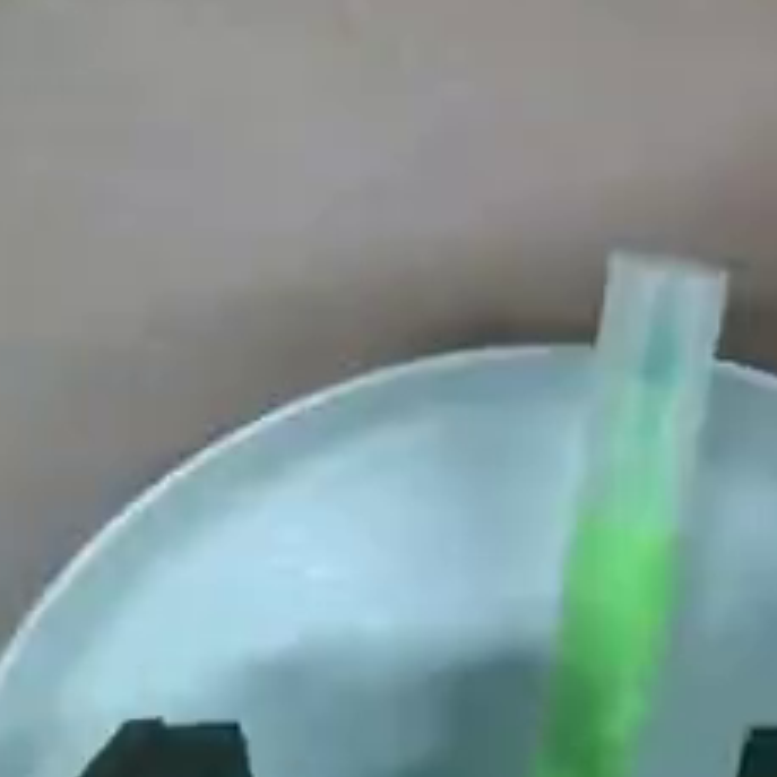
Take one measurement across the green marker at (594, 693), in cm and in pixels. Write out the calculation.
Physical size ≈ 1.4 cm
Edges: (551, 686), (648, 702)
Size in pixels = √((648 − 551)² + (702 − 686)²) = 98 px
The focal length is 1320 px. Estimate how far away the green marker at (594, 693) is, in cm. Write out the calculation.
Depth = focal length × physical size / size in pixels = 1320 × 1.4 / 98 = 18.9 cm
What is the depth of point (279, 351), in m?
0.199
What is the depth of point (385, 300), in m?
0.200
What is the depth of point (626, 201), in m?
0.200
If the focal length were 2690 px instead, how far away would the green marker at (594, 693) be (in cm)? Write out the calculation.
Depth = focal length × physical size / size in pixels = 2690 × 1.4 / 98 = 38.4 cm
